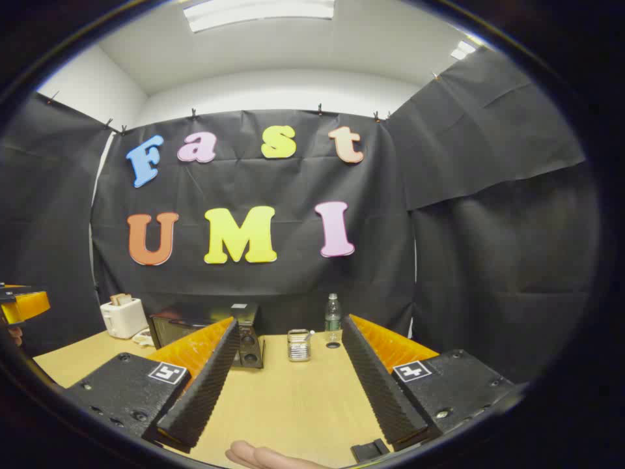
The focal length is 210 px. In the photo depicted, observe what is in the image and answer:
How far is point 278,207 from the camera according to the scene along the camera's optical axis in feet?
3.41

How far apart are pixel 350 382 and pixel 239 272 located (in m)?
0.72

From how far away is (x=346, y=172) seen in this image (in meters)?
1.14

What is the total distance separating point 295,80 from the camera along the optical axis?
145.6 cm

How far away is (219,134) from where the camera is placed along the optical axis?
1.04 m

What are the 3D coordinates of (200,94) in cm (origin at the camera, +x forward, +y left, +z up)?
(124.0, 92.4, 142.7)

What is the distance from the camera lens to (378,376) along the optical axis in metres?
0.07

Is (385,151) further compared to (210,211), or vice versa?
(385,151)

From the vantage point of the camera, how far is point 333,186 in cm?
110.4

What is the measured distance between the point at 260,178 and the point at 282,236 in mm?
371

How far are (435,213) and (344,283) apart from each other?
23.68 inches

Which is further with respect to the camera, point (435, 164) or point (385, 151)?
point (385, 151)

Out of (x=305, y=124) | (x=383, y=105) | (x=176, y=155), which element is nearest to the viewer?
(x=176, y=155)

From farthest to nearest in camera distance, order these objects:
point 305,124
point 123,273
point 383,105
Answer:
point 383,105
point 305,124
point 123,273

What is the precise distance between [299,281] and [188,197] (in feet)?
2.49

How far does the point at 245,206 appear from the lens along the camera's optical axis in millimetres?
1013

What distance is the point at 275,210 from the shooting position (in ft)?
3.38

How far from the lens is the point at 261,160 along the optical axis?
1.07 meters

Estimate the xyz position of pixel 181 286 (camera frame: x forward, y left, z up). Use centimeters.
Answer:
(84.5, 62.8, -28.7)

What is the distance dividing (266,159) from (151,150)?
30.10 inches

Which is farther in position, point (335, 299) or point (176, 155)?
point (176, 155)

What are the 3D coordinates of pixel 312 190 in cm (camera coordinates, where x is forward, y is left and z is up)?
(107.2, -0.5, 26.0)

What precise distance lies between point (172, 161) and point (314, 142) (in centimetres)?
84.5
